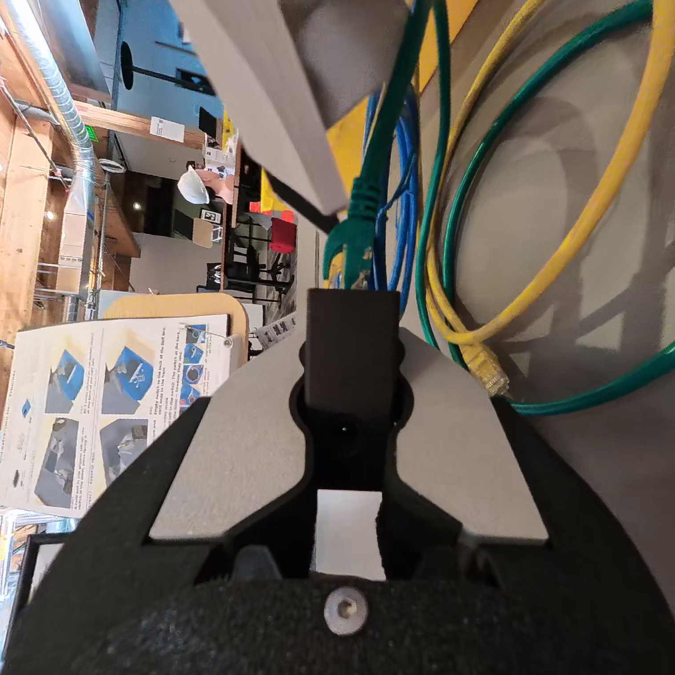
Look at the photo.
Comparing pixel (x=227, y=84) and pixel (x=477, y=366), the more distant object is pixel (x=477, y=366).
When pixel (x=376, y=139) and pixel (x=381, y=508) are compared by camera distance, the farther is pixel (x=376, y=139).
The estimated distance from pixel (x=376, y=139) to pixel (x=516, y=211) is 0.117 meters.
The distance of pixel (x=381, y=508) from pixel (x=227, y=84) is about 0.091 meters.
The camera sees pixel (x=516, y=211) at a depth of 0.182 meters.
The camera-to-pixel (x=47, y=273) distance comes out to 5.175 meters.
